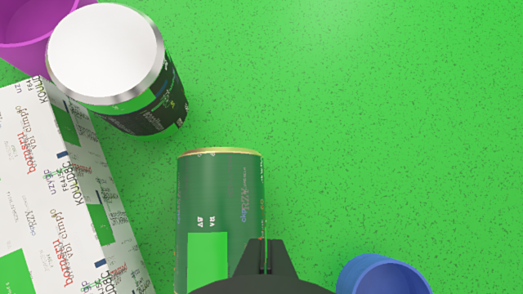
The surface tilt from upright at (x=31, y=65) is 0 degrees.
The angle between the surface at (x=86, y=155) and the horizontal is 90 degrees.
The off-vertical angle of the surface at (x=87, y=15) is 90 degrees.
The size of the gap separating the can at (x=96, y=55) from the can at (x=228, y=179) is 3.2 cm.
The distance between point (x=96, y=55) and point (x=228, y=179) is 11.8 cm.
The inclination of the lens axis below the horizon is 77 degrees.
